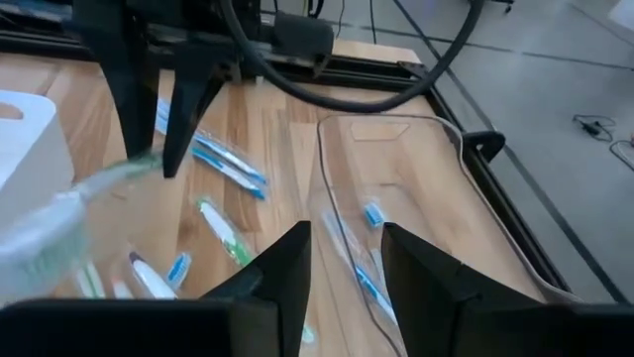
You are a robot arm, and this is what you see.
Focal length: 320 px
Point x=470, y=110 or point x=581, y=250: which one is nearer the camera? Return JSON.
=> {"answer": "point x=581, y=250"}
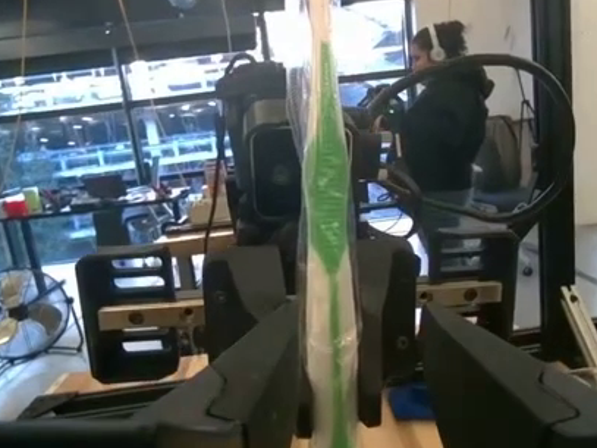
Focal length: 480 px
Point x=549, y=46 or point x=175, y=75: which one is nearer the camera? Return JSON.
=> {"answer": "point x=549, y=46"}
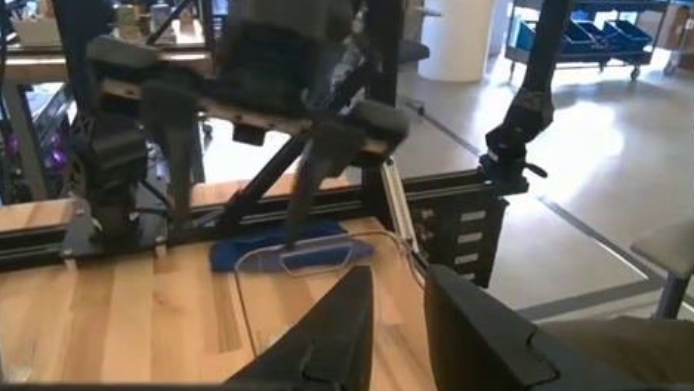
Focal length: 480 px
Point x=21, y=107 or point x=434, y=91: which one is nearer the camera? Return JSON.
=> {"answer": "point x=21, y=107"}
